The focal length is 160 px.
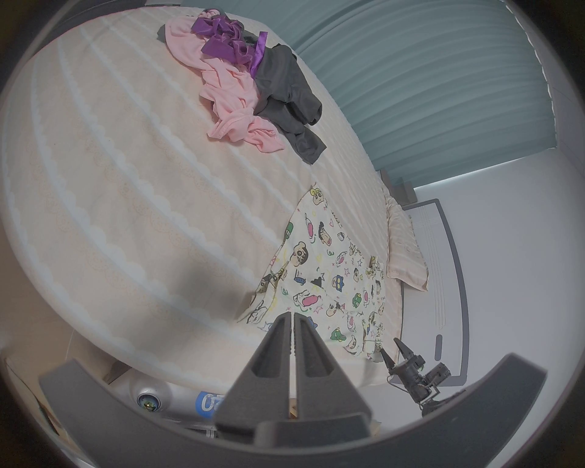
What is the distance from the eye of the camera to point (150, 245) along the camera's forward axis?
5.36 inches

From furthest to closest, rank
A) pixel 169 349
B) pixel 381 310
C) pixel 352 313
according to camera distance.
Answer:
1. pixel 381 310
2. pixel 352 313
3. pixel 169 349

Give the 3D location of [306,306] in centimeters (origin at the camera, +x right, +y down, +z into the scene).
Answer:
(2.5, 12.4, 25.6)

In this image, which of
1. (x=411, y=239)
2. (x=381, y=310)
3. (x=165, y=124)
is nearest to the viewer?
(x=165, y=124)

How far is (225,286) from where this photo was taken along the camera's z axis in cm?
18.9

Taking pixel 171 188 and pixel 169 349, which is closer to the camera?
pixel 169 349

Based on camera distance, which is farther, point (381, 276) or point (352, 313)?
point (381, 276)

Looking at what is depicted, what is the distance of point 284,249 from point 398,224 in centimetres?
101.2

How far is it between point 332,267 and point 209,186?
1.019 ft

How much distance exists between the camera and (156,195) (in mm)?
149

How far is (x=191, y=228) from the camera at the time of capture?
17.5cm

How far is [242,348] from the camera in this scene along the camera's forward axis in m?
0.181

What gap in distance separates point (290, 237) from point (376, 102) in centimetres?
150.6

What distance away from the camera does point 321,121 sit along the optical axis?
0.564 m

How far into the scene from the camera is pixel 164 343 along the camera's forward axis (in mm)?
120

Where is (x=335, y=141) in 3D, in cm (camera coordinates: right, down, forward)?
(19.2, -40.3, 61.6)

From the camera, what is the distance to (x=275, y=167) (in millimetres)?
306

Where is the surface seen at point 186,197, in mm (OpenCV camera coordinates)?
(-134, -47, 175)

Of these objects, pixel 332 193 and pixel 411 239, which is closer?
pixel 332 193

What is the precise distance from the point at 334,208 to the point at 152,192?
41.9 cm

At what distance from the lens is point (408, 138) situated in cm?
111.8

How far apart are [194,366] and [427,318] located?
46.26 inches

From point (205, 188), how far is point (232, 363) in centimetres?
24.0
